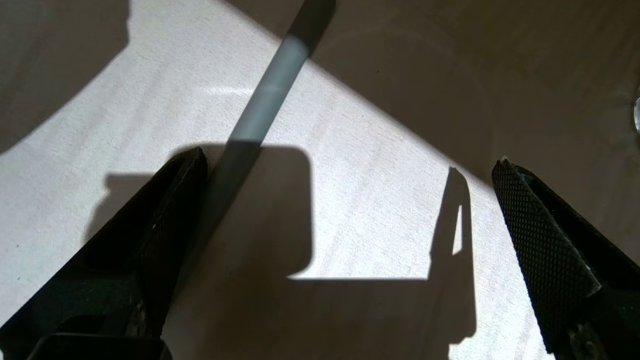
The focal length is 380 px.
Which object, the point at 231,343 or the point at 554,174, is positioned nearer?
the point at 231,343

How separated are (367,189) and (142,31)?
0.100m

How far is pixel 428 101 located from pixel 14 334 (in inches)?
5.72

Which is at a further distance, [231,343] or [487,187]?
[487,187]

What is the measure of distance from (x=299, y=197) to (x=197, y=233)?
0.038 meters

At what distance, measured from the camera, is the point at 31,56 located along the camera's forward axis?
0.125 meters

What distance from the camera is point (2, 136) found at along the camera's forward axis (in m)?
0.123

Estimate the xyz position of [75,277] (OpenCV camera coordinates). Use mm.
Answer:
(-46, 18, 72)

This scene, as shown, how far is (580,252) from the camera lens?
83 mm

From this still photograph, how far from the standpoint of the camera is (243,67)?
0.141 m

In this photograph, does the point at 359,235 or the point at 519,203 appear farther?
the point at 359,235

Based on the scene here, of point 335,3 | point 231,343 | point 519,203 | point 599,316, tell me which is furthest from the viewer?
point 335,3

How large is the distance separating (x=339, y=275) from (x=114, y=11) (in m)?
0.124

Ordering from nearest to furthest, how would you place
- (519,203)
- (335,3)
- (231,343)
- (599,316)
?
(599,316) < (519,203) < (231,343) < (335,3)

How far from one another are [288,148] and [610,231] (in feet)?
0.472

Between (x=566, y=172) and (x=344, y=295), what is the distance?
111 mm

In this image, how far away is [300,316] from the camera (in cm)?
13.7

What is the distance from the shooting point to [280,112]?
14.3 centimetres

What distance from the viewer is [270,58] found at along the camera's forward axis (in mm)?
144

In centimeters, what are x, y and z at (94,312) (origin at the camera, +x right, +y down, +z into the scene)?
(-4.0, 2.3, 6.6)

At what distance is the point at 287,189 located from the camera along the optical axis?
14.1 centimetres

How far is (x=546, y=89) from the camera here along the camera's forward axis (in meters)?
0.168

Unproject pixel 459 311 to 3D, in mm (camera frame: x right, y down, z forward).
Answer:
(54, 51, 148)
